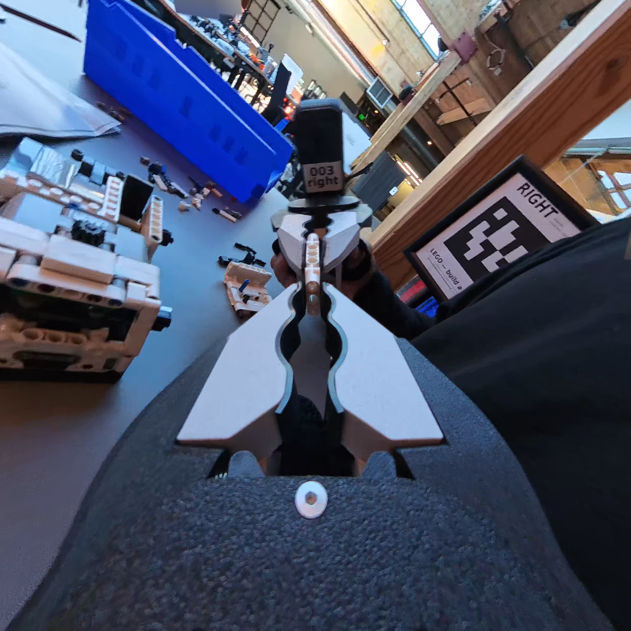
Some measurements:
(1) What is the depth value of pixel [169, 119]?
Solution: 39.3 cm
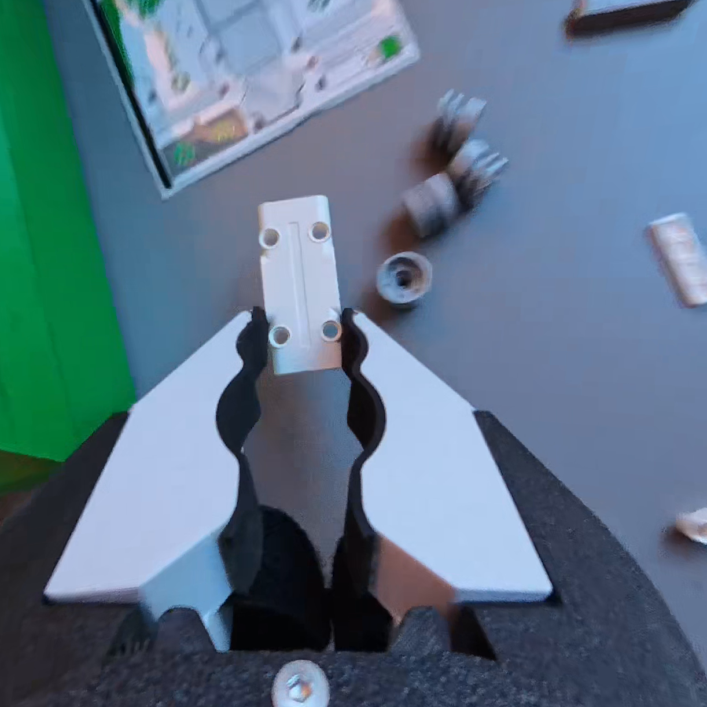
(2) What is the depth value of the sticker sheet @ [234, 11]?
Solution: 20.1 cm
